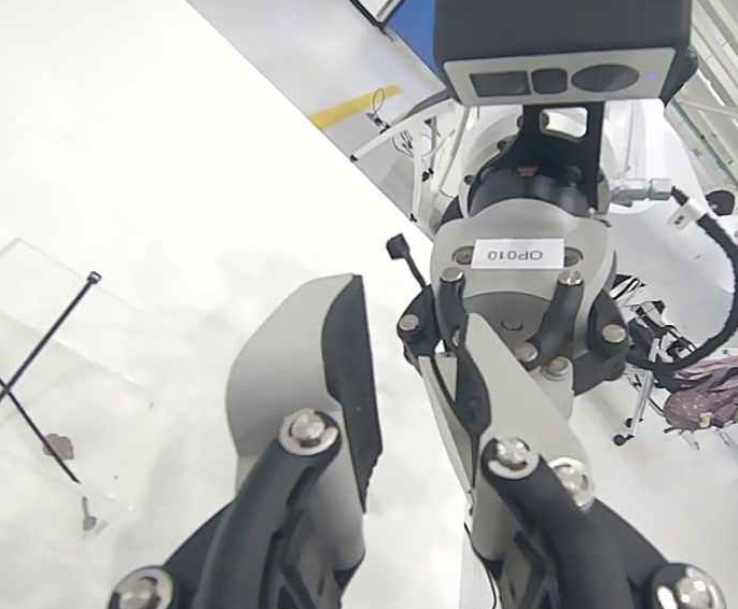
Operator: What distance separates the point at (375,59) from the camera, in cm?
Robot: About 451.0 cm from the camera.
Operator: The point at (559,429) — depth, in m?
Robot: About 0.092 m from the camera.
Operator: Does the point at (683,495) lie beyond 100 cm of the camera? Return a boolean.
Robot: true
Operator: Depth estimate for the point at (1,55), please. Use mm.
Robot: The depth is 361 mm.
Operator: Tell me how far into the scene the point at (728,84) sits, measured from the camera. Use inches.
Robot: 174.9 in from the camera.
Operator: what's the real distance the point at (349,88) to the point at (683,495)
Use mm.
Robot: 3406 mm
